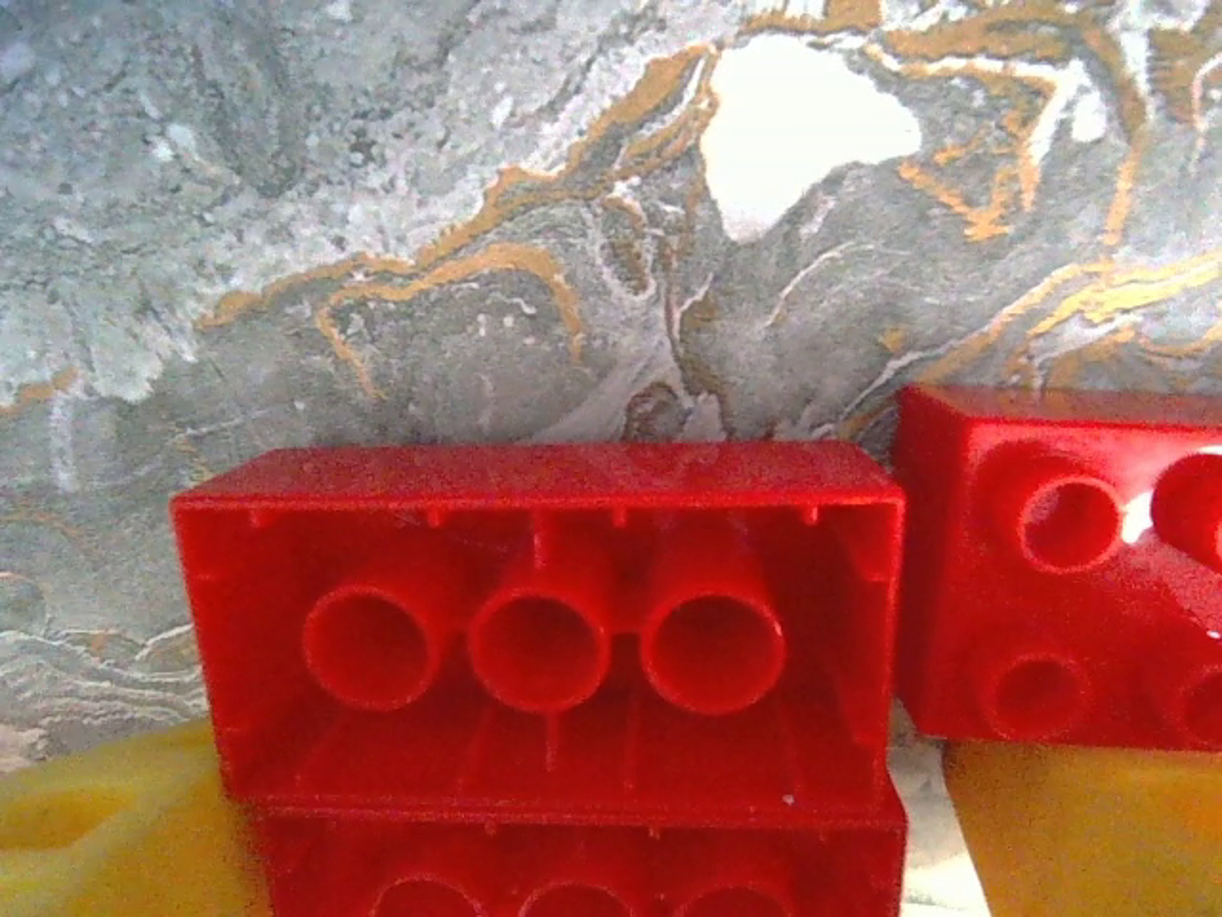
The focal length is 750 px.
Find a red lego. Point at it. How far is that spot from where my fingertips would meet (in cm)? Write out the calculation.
Where the fingertips would meet: at (630, 741), depth ≈ 9.3 cm
Red lego: at (1062, 616), depth ≈ 6.8 cm
Ahead = object depth − fingertip depth = 6.8 − 9.3 = -2.5 cm
Right of the fingertips ≈ 3.9 cm
Down from the fingertips ≈ -2.1 cm
Straight-line distance = √(ahead² + right² + down²) = √((-2.5)² + 3.9² + (-2.1)²) = 5.1 cm
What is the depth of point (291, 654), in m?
0.079
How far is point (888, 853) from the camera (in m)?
0.070
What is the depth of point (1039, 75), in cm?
7.3
